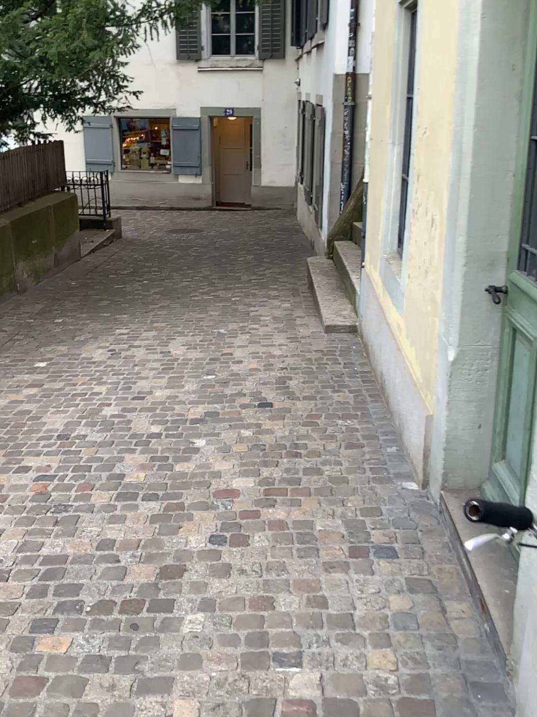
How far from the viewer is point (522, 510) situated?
3.69 ft

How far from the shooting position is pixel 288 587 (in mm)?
2723

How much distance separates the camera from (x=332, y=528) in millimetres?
3106

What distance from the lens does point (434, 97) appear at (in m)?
3.24

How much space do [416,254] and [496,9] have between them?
1250 mm

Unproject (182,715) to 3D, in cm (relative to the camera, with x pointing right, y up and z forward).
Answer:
(-24, -97, 214)

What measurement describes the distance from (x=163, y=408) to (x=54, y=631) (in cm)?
210

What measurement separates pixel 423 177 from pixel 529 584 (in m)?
2.04

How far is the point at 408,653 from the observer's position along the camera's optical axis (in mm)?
2369

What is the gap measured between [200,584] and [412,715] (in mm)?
911

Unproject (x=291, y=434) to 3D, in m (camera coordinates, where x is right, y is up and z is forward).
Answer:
(0.12, -0.39, 4.08)

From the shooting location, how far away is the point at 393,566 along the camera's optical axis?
284 cm

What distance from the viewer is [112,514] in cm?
328

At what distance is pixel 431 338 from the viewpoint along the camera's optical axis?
3.42m

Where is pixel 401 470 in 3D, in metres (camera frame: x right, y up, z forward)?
(0.61, -0.51, 3.61)

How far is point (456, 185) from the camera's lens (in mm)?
2887

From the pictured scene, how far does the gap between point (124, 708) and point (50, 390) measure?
3.03 meters
